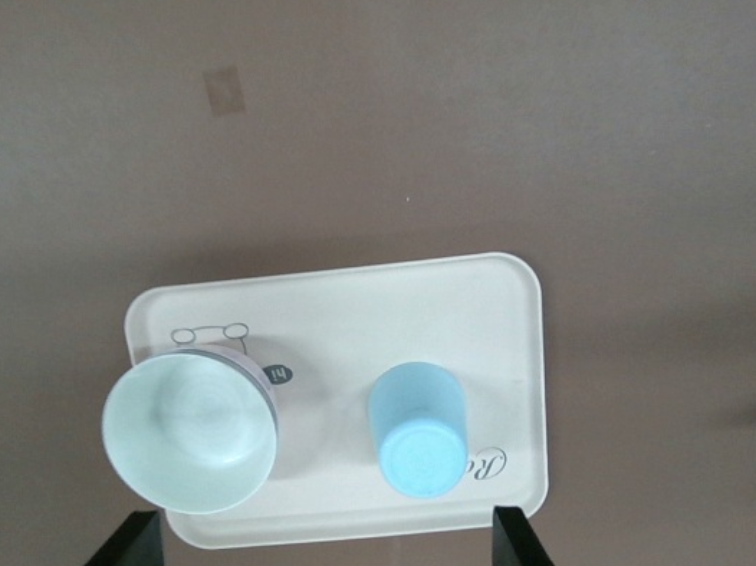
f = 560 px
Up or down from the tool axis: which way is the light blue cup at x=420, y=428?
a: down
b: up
a: down
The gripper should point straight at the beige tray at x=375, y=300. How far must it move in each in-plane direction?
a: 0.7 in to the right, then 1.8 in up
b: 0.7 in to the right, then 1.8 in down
a: 0.7 in to the right, then 1.8 in up
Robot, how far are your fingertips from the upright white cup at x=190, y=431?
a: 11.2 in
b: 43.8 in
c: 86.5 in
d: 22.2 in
a: 11.2 in
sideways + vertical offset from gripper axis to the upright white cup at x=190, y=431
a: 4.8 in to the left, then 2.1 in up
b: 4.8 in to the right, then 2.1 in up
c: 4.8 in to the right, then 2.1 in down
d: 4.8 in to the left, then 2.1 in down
d: 4.8 in to the left, then 2.1 in down
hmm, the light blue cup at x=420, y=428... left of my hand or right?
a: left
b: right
b: right
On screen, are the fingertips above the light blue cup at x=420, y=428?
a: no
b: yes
a: no
